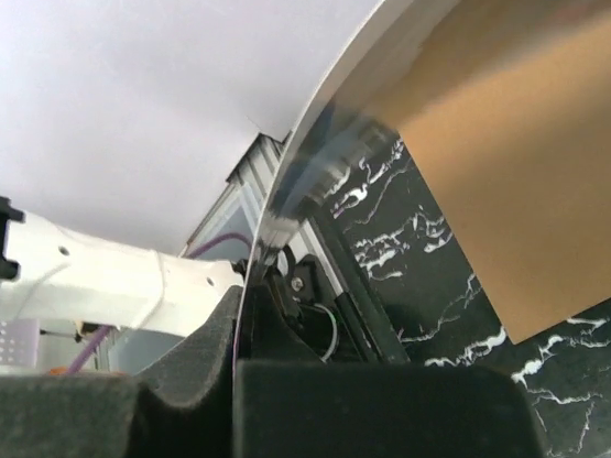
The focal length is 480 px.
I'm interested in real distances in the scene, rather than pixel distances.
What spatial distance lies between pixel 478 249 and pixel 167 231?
0.518 meters

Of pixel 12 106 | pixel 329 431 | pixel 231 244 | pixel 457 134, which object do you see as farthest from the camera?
pixel 231 244

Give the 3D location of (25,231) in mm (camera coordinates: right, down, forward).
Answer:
(-187, 2, 305)

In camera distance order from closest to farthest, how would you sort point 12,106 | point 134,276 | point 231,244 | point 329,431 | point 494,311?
point 329,431 → point 134,276 → point 494,311 → point 12,106 → point 231,244

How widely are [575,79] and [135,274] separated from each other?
38.8cm

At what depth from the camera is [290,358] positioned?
0.086 meters

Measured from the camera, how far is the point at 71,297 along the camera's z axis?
1.038 feet

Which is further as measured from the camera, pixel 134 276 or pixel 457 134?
pixel 457 134

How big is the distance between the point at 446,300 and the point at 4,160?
55.6 cm

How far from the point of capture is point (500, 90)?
17.91 inches

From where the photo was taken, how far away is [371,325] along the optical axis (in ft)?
1.606

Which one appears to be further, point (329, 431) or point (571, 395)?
point (571, 395)

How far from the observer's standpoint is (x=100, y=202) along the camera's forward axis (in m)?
0.687

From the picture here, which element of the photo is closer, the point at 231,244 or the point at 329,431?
the point at 329,431

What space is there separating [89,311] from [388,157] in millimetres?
346

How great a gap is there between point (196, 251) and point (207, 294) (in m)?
0.394

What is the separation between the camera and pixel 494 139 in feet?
1.461

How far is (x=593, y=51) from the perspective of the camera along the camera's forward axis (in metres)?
0.405

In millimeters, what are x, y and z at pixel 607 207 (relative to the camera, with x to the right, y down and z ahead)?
(222, -16, 368)

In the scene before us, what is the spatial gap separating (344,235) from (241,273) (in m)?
0.158

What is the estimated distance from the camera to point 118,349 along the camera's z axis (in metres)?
0.885

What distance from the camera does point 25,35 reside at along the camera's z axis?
50.6 centimetres

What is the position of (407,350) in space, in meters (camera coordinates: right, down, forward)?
(0.095, 0.114, 0.453)
